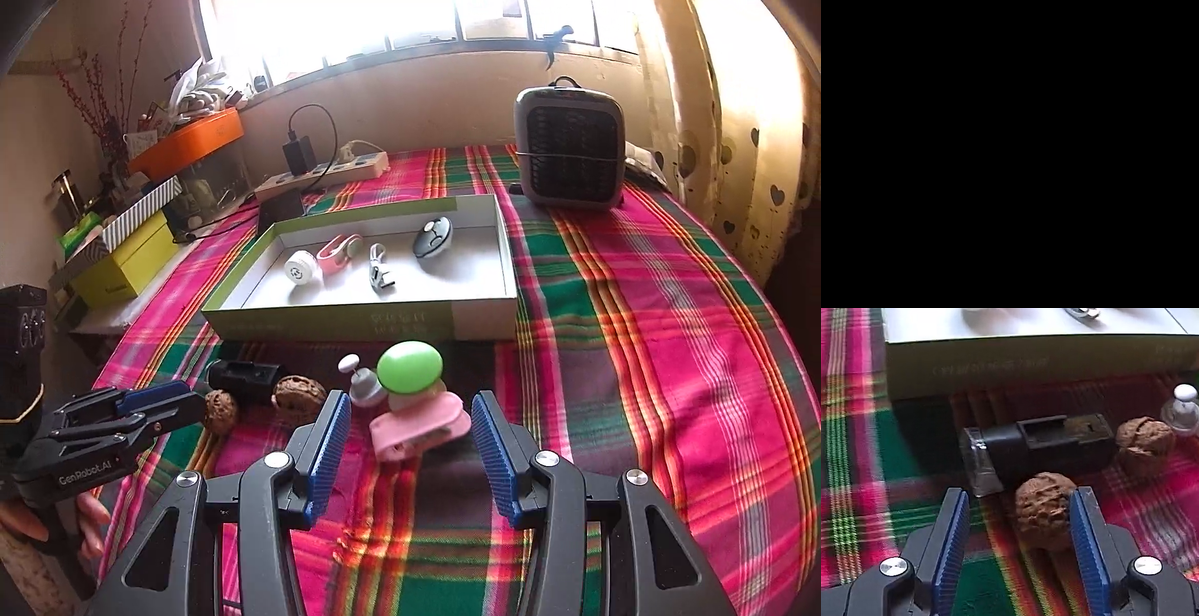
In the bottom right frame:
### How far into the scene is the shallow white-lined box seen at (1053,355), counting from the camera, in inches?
6.7 in

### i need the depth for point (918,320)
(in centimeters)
19.8 cm

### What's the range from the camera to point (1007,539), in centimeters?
14.3 cm

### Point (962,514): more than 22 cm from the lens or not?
no

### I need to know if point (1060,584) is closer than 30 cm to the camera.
yes

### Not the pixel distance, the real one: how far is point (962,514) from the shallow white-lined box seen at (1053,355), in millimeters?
99 mm

